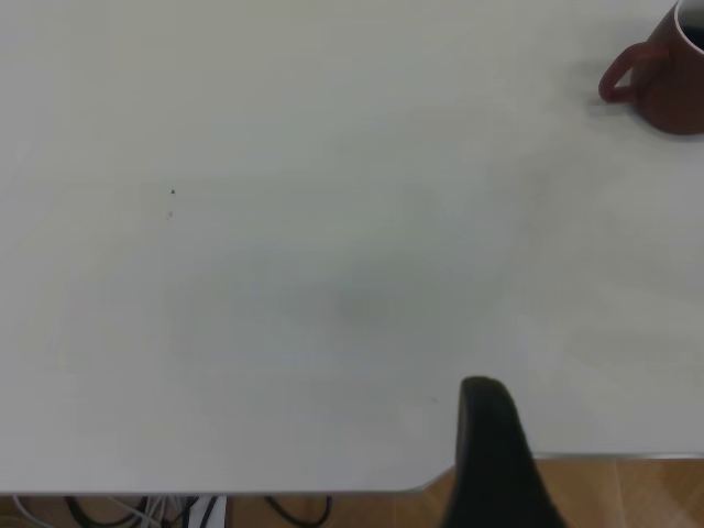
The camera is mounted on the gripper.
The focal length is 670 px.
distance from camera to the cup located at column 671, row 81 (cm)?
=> About 52 cm from the camera.
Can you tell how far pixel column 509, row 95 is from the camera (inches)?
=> Looks like 23 in.
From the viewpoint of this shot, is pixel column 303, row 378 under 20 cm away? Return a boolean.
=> False
